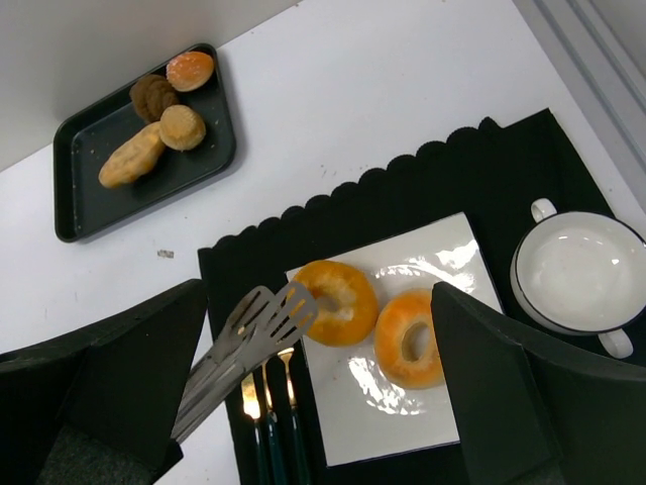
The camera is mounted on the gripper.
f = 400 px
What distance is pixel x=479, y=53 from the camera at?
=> 47.6cm.
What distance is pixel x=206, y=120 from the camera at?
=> 60.0cm.
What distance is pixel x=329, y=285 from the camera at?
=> 40.2cm.
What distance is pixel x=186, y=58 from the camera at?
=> 58.8cm.
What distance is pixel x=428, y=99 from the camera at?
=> 48.3cm.
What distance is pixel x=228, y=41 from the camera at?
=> 63.4cm.
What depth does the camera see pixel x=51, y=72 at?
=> 60.1cm.
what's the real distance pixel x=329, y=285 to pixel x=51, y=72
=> 56.1cm.
